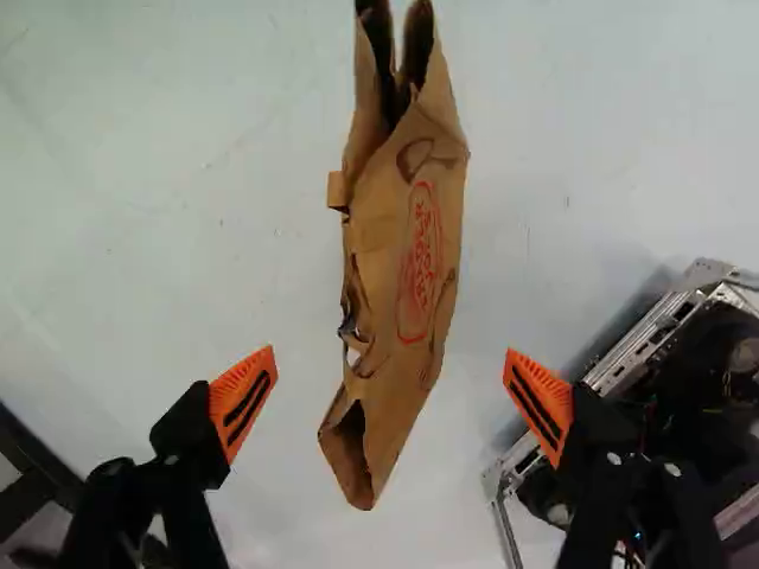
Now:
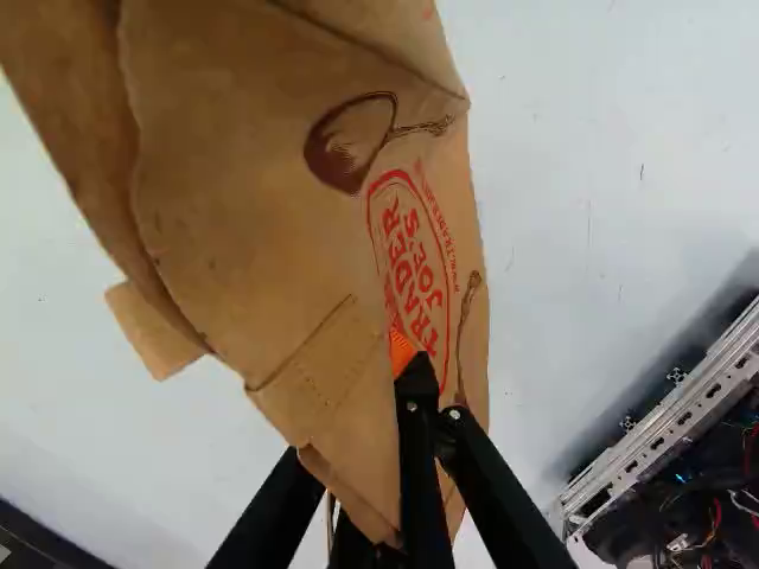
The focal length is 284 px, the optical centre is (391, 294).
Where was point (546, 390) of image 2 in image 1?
[494, 366]
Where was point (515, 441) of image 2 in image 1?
[468, 409]
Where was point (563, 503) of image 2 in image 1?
[502, 462]
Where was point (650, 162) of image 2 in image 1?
[573, 195]
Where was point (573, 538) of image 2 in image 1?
[508, 491]
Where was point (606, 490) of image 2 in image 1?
[535, 451]
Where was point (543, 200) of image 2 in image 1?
[494, 215]
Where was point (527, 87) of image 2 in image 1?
[484, 136]
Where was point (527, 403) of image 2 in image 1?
[479, 376]
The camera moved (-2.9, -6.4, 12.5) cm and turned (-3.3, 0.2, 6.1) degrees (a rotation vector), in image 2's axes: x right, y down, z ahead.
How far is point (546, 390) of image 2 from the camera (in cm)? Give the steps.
In image 1: (494, 366)
Lens distortion: small
Corrected for the turn = (494, 366) rotated by (3.3, -0.2, -6.1) degrees = (498, 338)
Parallax in y = 338 - 390 = -52 px
Pixels from centre = 338 - 294 = 44 px
Depth = (focal length · move down - pixels from centre · move ahead) / parallax = (284 · (-6.4) - 44 · 12.5) / (-52) = (-1817.6 - 550) / (-52) = -2367.6 / (-52) = 45.5 cm
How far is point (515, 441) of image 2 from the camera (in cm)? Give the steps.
In image 1: (468, 409)
Lens distortion: small
Corrected for the turn = (468, 409) rotated by (3.3, -0.2, -6.1) degrees = (476, 382)
Parallax in y = 382 - 441 = -59 px
Pixels from centre = 382 - 294 = 88 px
Depth = (focal length · move down - pixels from centre · move ahead) / parallax = (284 · (-6.4) - 88 · 12.5) / (-59) = (-1817.6 - 1100) / (-59) = -2917.6 / (-59) = 49.5 cm
